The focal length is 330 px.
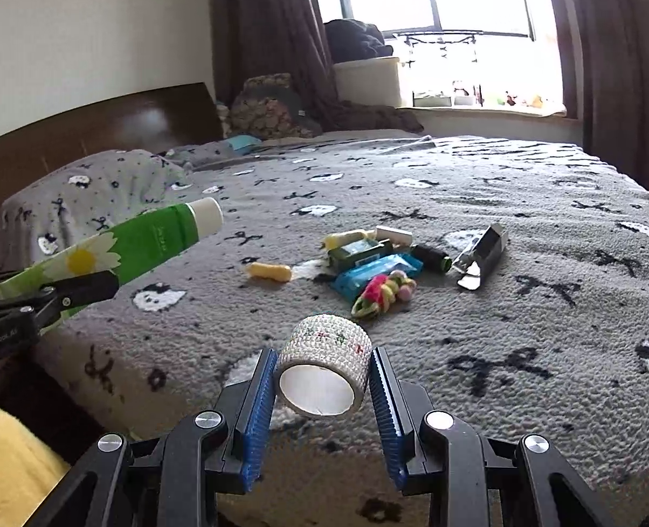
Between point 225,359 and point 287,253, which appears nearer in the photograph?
point 225,359

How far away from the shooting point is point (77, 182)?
0.845 meters

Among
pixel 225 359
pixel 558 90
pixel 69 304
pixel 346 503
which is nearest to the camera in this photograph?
pixel 69 304

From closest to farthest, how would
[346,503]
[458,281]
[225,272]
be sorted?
[346,503] < [458,281] < [225,272]

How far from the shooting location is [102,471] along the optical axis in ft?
0.157

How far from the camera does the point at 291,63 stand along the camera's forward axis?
5.544 feet

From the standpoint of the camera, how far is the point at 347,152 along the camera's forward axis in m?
1.149

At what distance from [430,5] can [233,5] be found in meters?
1.378

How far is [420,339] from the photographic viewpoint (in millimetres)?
274

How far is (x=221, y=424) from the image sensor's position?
0.232 feet

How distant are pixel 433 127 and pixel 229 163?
1.089m

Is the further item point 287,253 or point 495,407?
point 287,253

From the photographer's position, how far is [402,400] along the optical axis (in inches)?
3.25

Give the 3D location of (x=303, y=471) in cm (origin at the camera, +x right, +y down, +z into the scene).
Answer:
(-1.5, 15.1, 20.7)

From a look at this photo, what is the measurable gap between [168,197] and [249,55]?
1.309 meters

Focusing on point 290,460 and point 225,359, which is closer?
point 290,460

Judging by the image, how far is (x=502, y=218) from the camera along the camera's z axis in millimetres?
475

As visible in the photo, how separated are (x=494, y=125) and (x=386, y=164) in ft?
3.402

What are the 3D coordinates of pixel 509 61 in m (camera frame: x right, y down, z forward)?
(1.321, -1.456, 1.779)

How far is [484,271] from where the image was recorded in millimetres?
332

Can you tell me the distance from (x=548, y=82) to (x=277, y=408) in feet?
7.627

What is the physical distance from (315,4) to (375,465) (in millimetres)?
2027

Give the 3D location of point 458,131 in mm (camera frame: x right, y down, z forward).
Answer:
(719, -713, 1579)
